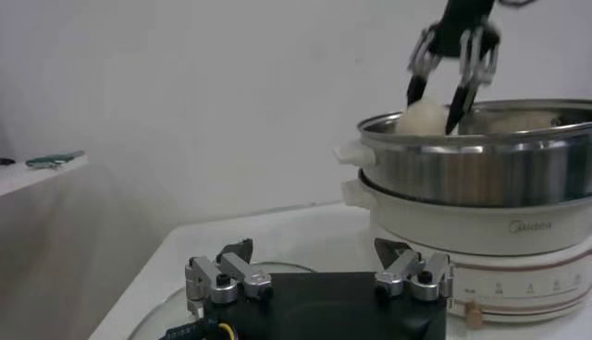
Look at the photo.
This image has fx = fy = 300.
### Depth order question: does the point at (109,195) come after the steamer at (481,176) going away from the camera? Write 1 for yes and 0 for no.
1

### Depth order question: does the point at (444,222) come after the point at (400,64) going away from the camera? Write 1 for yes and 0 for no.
0

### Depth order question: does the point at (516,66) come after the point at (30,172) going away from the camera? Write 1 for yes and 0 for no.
1

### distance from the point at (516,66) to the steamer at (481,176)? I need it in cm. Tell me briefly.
About 56.3 centimetres, straight-line.

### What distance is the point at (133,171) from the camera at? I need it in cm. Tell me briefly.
Maybe 69.7 centimetres.

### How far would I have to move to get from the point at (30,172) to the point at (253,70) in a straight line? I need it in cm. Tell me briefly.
Roughly 42.9 centimetres.

